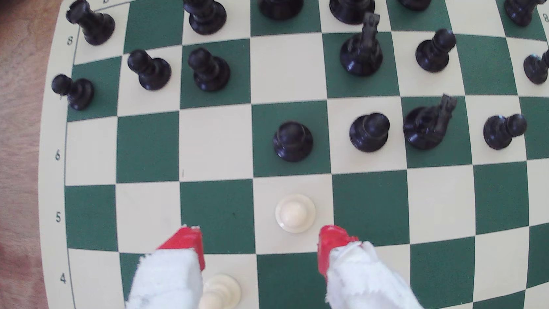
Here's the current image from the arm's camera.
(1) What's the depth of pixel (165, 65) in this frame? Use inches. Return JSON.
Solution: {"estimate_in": 8.0}
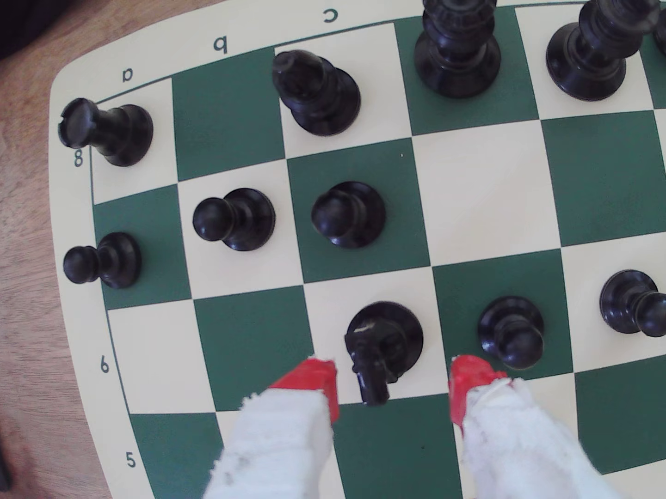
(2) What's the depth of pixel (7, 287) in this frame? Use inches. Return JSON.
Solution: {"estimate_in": 7.7}
